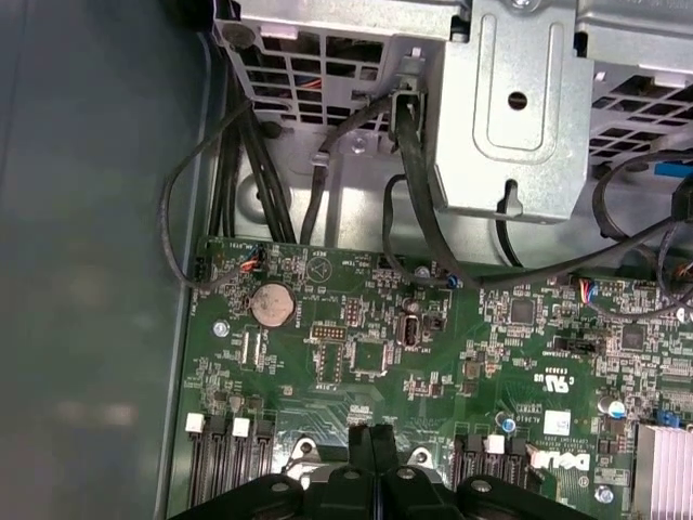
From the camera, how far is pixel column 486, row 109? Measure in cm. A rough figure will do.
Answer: 13
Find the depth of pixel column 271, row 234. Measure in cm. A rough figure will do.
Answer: 22
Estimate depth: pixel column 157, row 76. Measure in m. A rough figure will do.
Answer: 0.15
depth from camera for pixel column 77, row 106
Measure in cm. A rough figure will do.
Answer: 11
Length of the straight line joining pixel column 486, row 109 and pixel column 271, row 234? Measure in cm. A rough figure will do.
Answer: 13
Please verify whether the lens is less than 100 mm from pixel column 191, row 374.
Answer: No.
